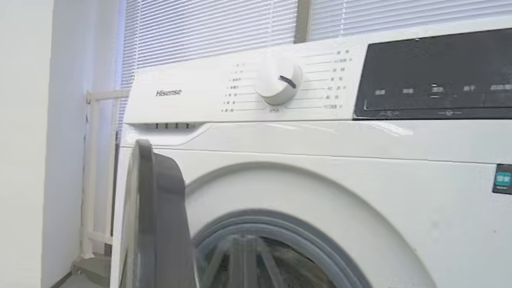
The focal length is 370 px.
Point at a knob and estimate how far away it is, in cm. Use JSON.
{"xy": [278, 72], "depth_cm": 41.7}
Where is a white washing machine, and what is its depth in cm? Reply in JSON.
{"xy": [394, 150], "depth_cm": 35.3}
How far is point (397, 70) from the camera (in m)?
0.354
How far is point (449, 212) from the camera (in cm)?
32.4
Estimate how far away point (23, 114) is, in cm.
142.0
